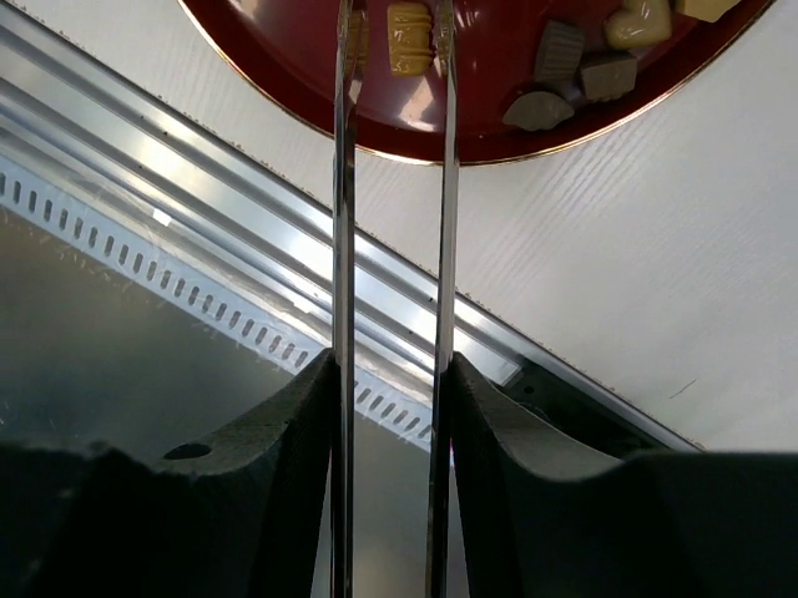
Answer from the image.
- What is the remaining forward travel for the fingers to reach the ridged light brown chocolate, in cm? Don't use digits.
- fifteen centimetres
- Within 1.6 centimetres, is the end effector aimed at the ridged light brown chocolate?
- nope
